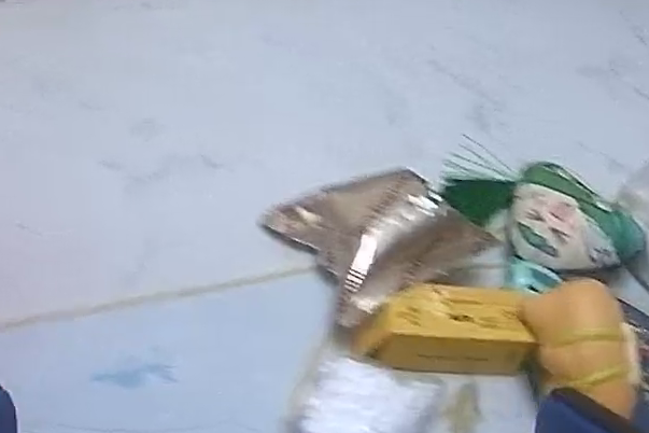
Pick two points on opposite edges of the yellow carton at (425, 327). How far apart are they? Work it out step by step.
True size ~ 7.8 cm
Edge pixels: (366, 323), (532, 335)
Apparent size = sqrt((532 - 366)**2 + (335 - 323)**2) = 166 px
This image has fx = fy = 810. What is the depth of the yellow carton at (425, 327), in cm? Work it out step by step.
Distance from the camera = focal length * true size / apparent size = 810 * 7.8 / 166 = 38.1 cm
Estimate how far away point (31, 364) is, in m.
0.356
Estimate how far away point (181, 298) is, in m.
0.394
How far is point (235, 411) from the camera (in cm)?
35.1
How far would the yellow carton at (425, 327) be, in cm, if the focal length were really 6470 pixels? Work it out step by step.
Distance from the camera = focal length * true size / apparent size = 6470 * 7.8 / 166 = 304.0 cm
